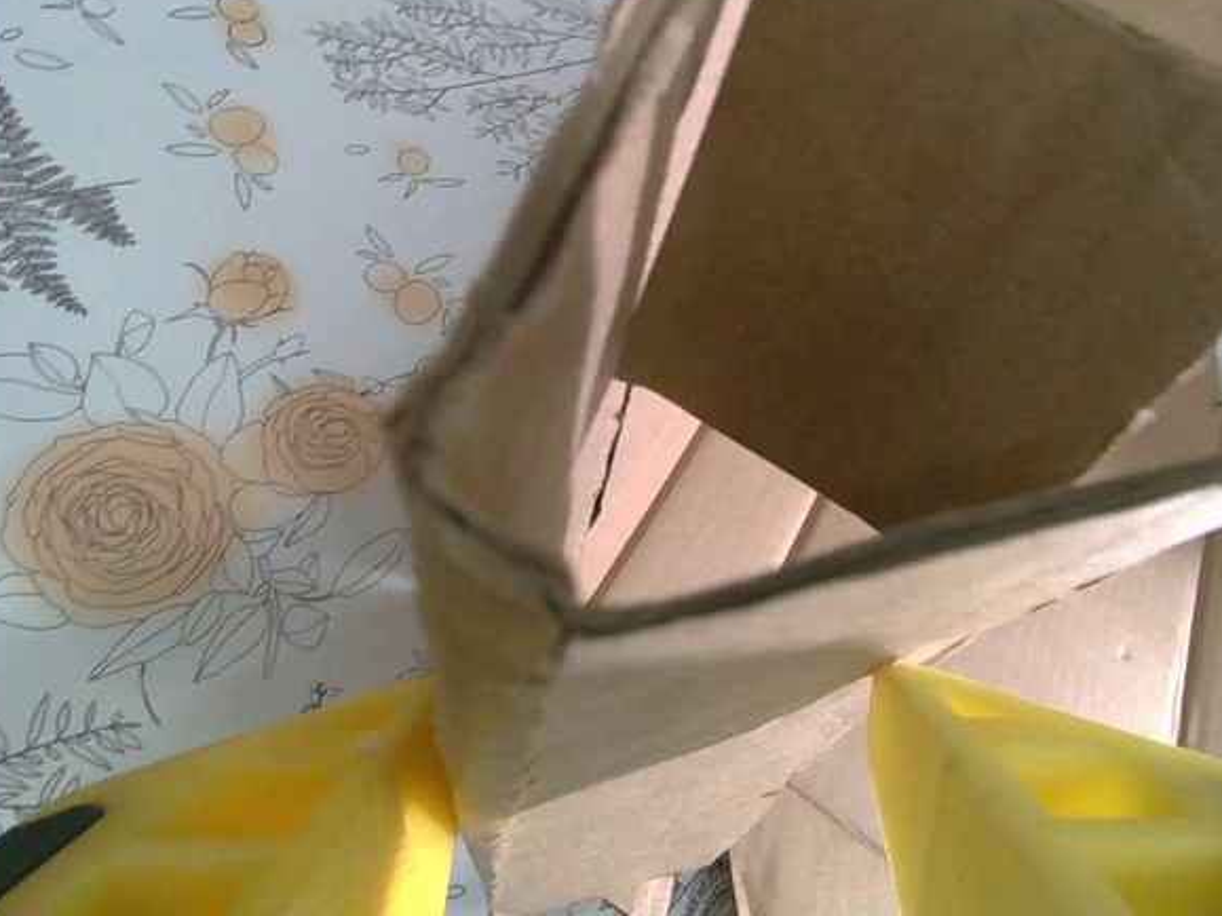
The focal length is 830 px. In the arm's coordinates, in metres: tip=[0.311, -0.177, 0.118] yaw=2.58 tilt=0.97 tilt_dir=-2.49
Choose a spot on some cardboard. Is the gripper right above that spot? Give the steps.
Cardboard: pixel (978, 250)
Spot straight below the gripper: (456, 751)
Gap right in the picture ≈ 0.004 m
Gap up in the picture ≈ 0.032 m
Picture right, in the arm's axes = (cos(yaw), sin(yaw)) = (cos(2.58), sin(2.58)) = (-0.846, 0.533)
Picture up, in the arm's axes = (-sin(yaw), cos(yaw)) = (-0.533, -0.846)
Move = gap right · picture right + gap up · picture up = 0.004 · (-0.846, 0.533) + 0.032 · (-0.533, -0.846) = (-0.020, -0.025) m
Goal = tip + move = (0.311, -0.177) + (-0.020, -0.025) = (0.291, -0.202) m
Length of the move = √((-0.020)² + (-0.025)²) = 0.032 m
Lined up (within 0.02 m)? 0.032 ≥ 0.02, so no
